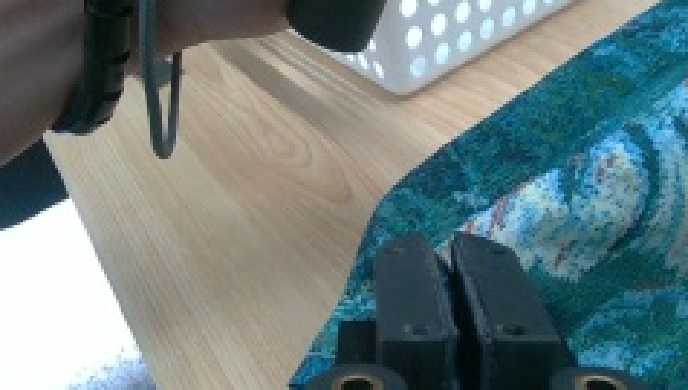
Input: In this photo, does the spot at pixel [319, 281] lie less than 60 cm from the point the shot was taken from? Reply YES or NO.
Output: YES
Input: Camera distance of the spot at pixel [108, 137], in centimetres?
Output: 35.8
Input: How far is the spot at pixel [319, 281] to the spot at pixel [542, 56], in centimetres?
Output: 16.4
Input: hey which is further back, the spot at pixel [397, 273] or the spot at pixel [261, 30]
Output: spot at pixel [261, 30]
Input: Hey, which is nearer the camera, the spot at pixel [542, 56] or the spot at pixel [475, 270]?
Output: spot at pixel [475, 270]
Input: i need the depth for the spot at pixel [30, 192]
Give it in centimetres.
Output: 109.1
